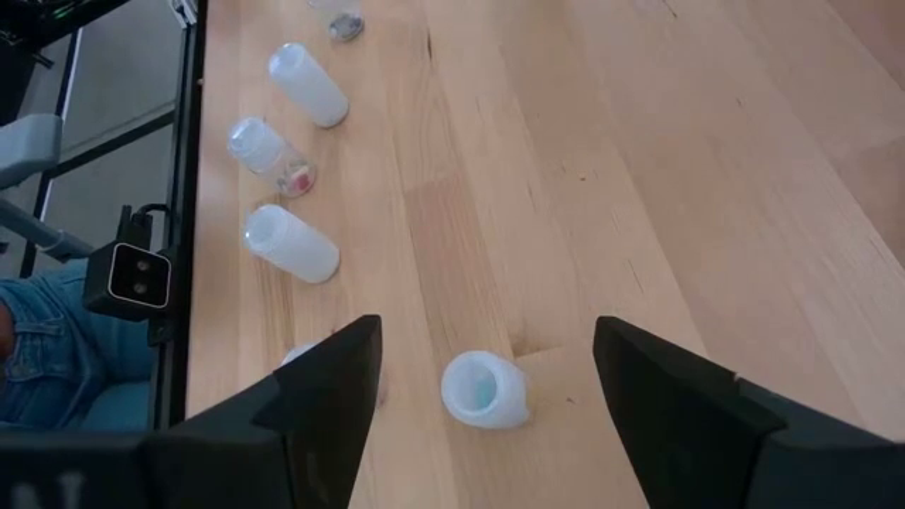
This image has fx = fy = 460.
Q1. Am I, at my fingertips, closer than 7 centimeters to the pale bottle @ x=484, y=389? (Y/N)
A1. N.

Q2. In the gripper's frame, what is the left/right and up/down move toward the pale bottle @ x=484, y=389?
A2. 0.4 centimeters to the right, 7.0 centimeters down.

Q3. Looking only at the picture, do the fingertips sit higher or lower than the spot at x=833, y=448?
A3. Higher.

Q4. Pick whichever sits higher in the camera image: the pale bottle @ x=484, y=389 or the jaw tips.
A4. The jaw tips.

